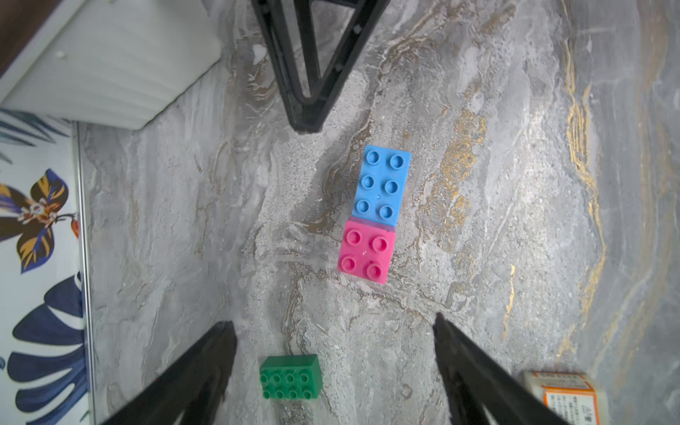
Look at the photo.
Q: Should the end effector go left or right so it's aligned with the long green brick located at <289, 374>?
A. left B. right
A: A
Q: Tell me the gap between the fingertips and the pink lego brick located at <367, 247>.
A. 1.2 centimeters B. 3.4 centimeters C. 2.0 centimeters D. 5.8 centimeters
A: D
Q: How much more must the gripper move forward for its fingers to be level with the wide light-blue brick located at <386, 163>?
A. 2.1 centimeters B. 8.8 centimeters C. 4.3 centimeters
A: B
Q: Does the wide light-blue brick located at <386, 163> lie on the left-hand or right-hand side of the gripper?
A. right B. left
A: A
